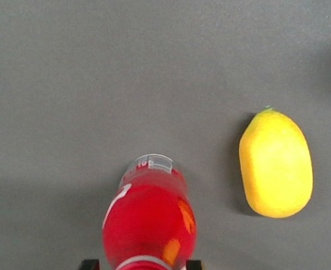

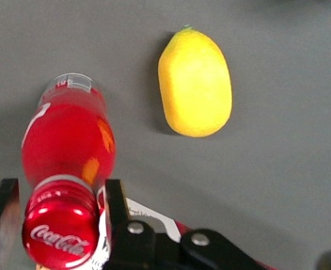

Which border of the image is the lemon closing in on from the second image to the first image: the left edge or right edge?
right edge

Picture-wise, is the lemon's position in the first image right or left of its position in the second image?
right

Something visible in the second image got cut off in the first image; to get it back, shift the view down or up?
down

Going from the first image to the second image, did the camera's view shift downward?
yes

